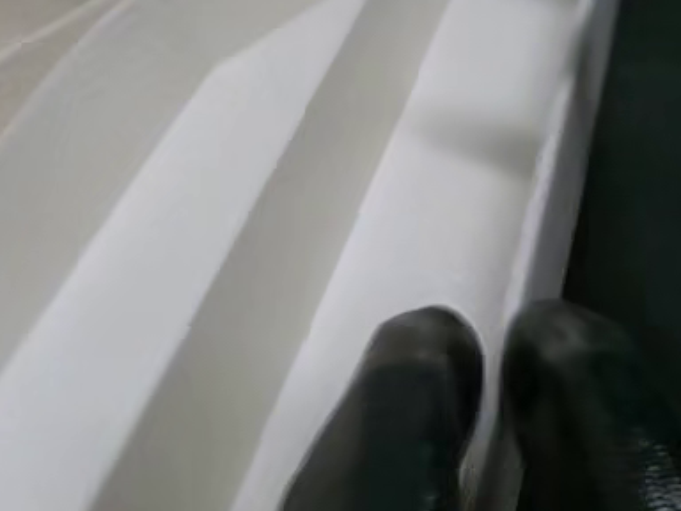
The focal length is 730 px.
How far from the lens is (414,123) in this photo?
0.569ft

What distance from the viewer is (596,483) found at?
0.196 ft

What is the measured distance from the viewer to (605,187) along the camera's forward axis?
0.147m

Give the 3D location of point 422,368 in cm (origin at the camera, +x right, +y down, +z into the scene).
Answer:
(0.9, 1.2, 7.4)

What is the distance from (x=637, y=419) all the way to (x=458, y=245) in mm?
84

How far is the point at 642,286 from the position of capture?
13.1 centimetres

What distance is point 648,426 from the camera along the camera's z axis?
0.061 m

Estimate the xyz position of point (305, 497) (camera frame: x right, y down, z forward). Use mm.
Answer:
(-3, 21, 63)

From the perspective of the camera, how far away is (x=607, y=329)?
7.9cm

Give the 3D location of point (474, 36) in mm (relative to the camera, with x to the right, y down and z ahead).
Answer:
(35, -57, 189)

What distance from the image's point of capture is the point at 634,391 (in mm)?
66

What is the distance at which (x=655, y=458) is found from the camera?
0.191 ft

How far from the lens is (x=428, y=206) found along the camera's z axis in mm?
154

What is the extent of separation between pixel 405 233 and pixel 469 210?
0.048 ft
